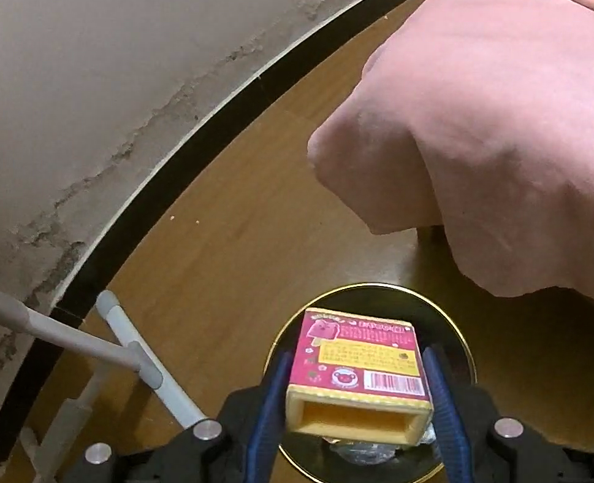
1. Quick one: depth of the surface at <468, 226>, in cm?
32.2 centimeters
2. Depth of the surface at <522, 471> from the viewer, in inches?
2.0 inches
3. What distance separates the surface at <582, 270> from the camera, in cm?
26.8 centimeters
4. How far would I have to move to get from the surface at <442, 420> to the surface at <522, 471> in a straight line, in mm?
30 millimeters
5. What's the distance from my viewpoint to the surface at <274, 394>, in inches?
3.6 inches
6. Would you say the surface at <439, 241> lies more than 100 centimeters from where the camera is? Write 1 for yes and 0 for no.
0
